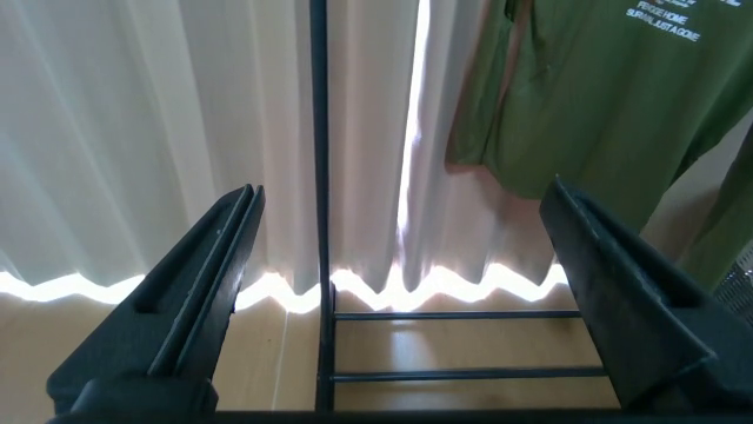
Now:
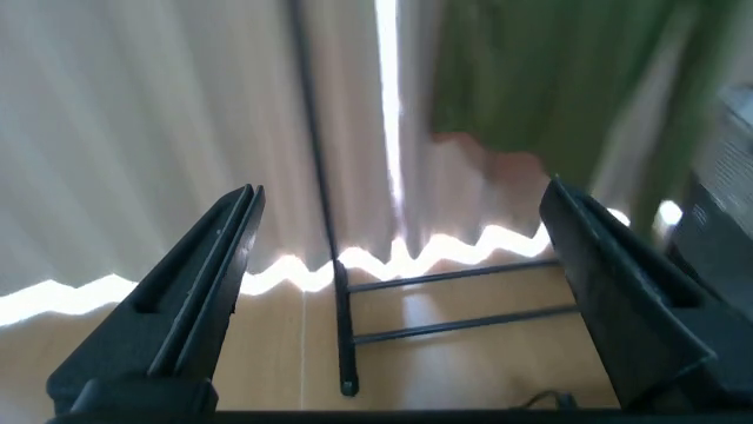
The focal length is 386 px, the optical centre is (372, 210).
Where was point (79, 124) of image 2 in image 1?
[57, 105]
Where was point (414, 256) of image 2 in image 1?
[410, 288]
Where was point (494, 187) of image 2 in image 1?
[505, 228]
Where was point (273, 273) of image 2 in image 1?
[256, 290]
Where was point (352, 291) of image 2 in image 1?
[339, 319]
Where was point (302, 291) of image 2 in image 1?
[286, 312]
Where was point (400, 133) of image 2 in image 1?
[414, 160]
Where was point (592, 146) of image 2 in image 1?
[631, 211]
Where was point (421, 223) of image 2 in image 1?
[423, 253]
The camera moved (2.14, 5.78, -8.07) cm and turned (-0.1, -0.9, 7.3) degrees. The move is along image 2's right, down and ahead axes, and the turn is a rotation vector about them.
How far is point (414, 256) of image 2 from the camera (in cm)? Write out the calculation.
In image 1: (410, 288)
Lens distortion: small
With the camera's turn undone = (410, 288) rotated by (0.1, 0.9, -7.3) degrees = (426, 282)
Disparity in y = 282 - 256 = 26 px
Pixels from centre = 282 - 210 = 72 px
Depth = (focal length * move down - pixels from centre * move ahead) / disparity = (386 * 5.78 - 72 * (-8.07)) / 26 = (2231.08 - (-581.04)) / 26 = 2812.12 / 26 = 108.2 cm
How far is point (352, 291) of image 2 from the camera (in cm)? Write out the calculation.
In image 1: (339, 319)
Lens distortion: small
With the camera's turn undone = (339, 319) rotated by (0.1, 0.9, -7.3) degrees = (359, 321)
Disparity in y = 321 - 291 = 30 px
Pixels from centre = 321 - 210 = 111 px
Depth = (focal length * move down - pixels from centre * move ahead) / disparity = (386 * 5.78 - 111 * (-8.07)) / 30 = (2231.08 - (-895.77)) / 30 = 3126.85 / 30 = 104.2 cm
